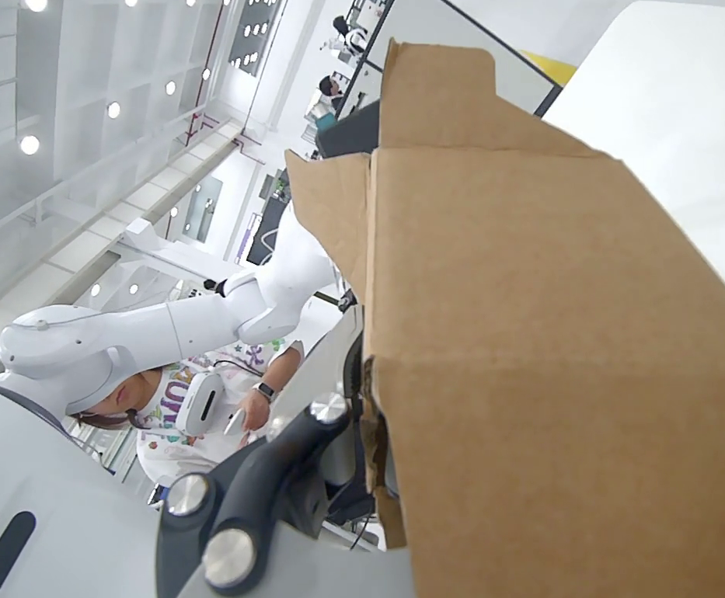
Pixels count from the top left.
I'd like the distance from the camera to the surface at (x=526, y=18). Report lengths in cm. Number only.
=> 216.4
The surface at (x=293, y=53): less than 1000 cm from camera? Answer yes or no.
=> Yes
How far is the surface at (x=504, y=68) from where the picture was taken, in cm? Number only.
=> 126.1
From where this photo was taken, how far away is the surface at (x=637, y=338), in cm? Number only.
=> 6.4
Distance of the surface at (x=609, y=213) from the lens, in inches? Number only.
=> 3.5
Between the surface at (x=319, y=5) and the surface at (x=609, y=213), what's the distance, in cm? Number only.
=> 751.7
